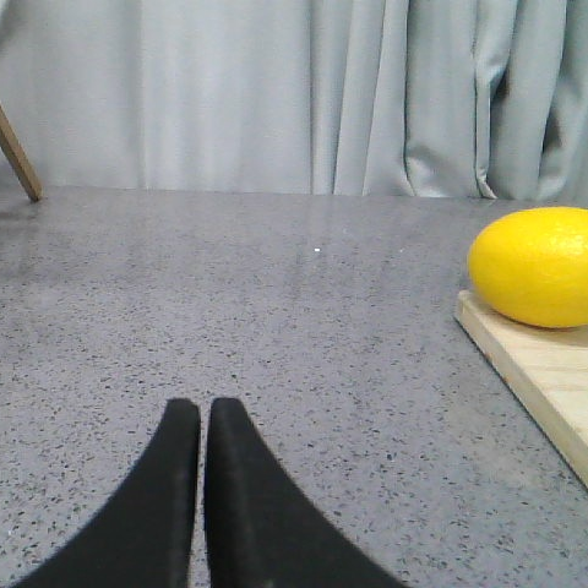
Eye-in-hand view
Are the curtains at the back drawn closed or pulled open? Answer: Drawn closed
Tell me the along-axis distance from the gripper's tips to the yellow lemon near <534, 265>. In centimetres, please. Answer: 19.4cm forward.
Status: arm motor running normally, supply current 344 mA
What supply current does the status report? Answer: 344 mA
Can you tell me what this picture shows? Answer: A dark gripper reaches over a speckled grey surface, with a smooth yellow rounded object on a pale wooden board at the right and light curtains behind.
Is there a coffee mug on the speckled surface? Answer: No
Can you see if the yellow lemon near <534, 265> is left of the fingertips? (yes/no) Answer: no
